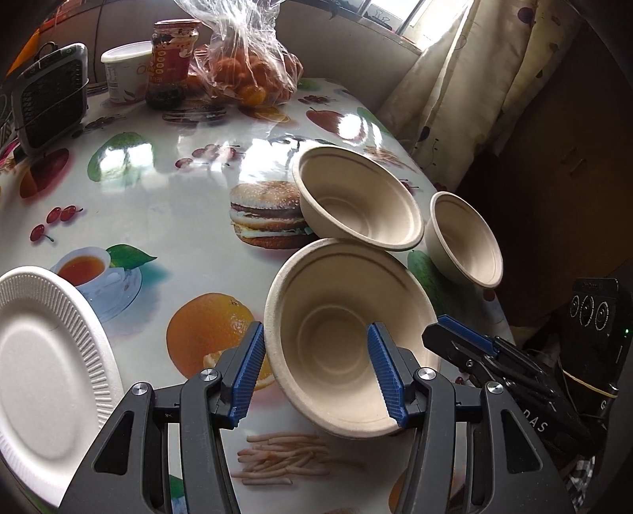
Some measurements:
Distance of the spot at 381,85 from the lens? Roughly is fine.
563 mm.
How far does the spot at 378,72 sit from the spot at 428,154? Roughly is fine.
310 mm.
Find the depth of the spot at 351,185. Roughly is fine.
244 mm.
